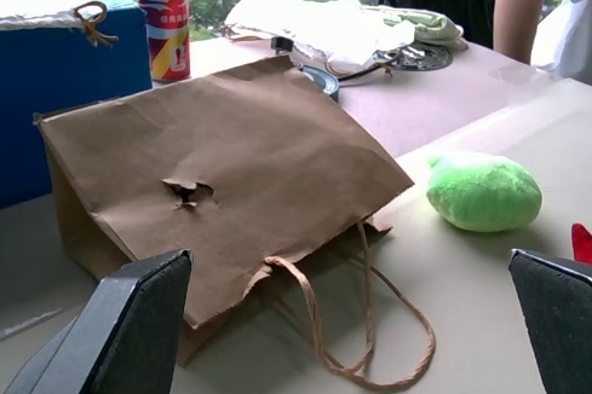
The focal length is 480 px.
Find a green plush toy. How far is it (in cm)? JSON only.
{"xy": [484, 192], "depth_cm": 34.7}
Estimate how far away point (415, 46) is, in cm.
72.2
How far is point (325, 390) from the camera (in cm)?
25.7
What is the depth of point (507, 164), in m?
0.369
